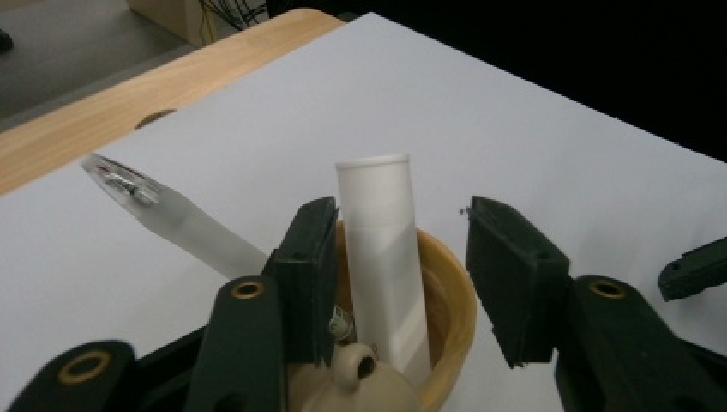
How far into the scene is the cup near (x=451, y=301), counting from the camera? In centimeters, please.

12.0

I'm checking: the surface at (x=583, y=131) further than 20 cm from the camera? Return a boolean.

True

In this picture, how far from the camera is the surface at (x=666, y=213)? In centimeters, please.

25.5

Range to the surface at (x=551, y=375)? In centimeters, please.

18.2

